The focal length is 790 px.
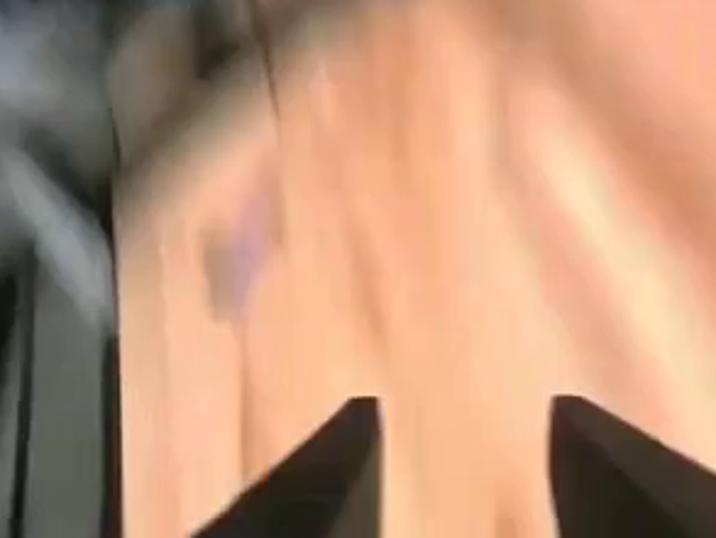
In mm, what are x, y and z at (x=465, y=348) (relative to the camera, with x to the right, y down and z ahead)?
(54, 40, 394)

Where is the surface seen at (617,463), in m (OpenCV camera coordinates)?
(0.027, 0.020, 0.080)

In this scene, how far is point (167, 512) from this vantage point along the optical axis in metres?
0.489

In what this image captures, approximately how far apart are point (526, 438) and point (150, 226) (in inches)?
16.72

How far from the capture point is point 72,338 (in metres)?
0.674

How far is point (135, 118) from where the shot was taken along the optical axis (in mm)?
752

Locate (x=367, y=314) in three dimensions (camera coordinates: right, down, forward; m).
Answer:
(0.006, 0.026, 0.451)

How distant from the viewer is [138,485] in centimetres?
52.1

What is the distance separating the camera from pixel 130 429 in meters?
0.557

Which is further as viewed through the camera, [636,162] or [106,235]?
[106,235]

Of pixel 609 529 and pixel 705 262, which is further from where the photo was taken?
pixel 705 262

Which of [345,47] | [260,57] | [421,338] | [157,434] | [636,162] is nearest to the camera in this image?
[636,162]

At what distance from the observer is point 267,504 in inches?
2.83

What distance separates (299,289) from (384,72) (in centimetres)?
16.4

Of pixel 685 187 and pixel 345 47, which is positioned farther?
pixel 345 47

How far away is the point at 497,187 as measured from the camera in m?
0.427

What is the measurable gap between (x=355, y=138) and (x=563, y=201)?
18.4 centimetres

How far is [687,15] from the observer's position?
0.392m

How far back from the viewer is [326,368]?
1.489ft

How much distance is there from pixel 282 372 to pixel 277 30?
332mm

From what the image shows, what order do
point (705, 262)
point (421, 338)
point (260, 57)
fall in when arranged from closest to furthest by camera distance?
point (705, 262), point (421, 338), point (260, 57)

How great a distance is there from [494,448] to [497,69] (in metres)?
0.231

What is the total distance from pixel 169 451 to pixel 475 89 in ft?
0.979
